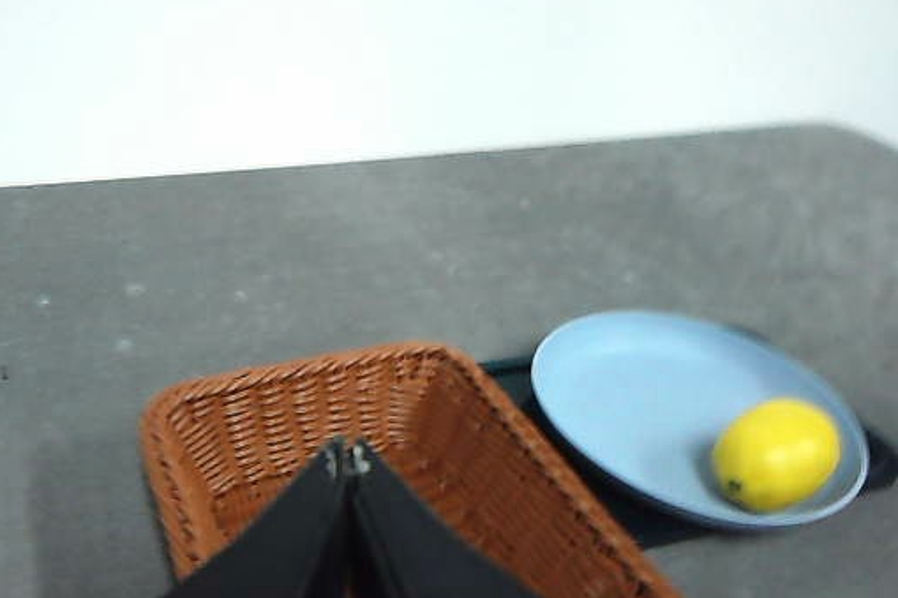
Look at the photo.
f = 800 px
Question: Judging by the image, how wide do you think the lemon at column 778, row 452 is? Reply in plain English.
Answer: The physical width of the lemon at column 778, row 452 comes out to 73 mm.

